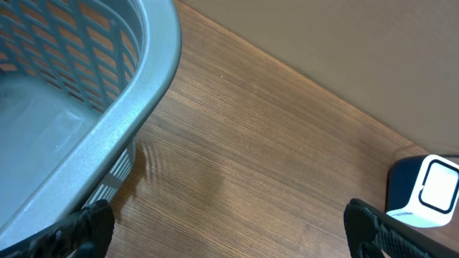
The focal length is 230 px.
TCP line-up move for the grey basket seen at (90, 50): left by 12.3 cm, up by 4.5 cm
the grey basket forward separation from the fingertips along the gripper's pointing direction: 14.2 cm
